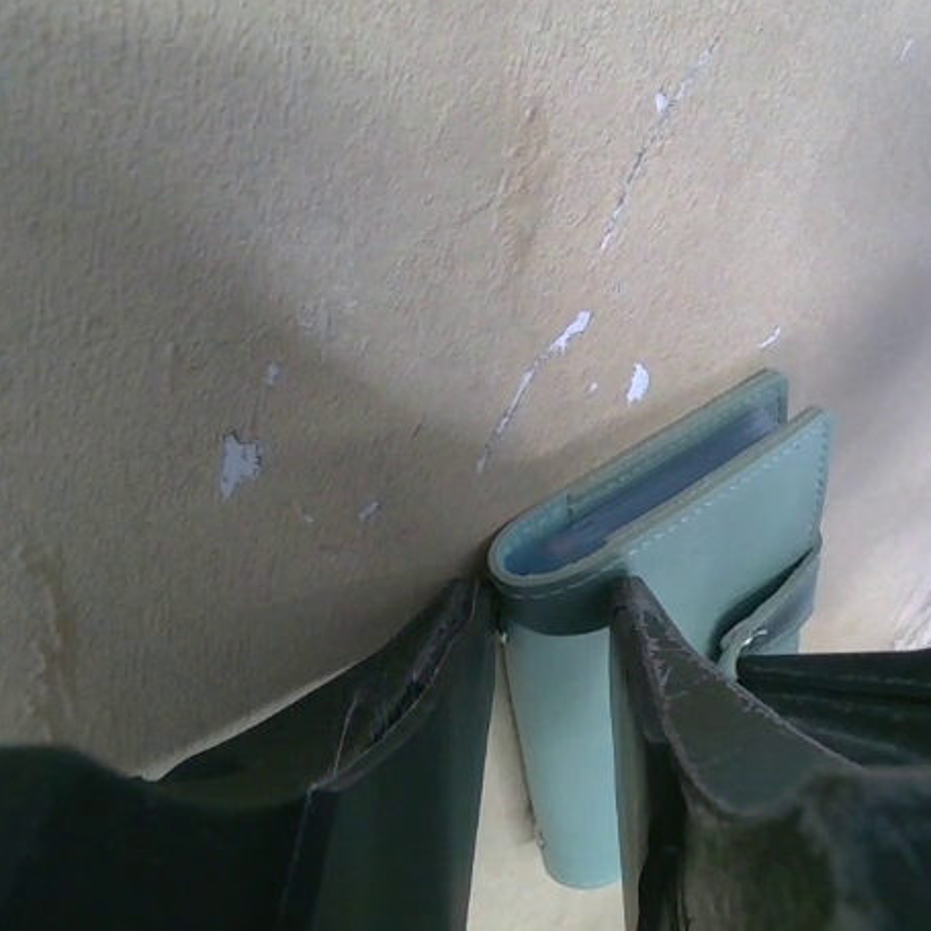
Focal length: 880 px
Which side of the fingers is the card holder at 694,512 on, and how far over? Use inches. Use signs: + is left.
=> -1.0
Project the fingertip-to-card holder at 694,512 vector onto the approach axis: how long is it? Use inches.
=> 0.6
